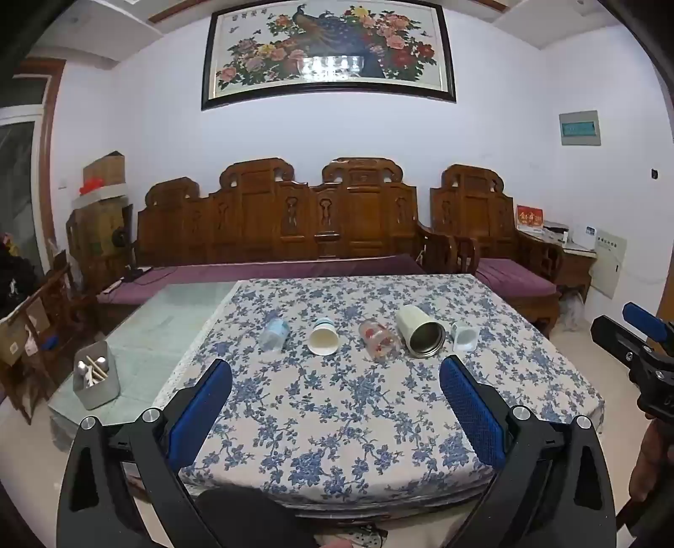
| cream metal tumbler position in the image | (421,331) |
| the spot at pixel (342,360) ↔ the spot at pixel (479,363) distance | 31.7cm |
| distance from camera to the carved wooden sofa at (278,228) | 161.5cm |
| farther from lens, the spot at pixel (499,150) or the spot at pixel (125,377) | the spot at pixel (499,150) |
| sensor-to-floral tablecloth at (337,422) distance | 40.0cm |
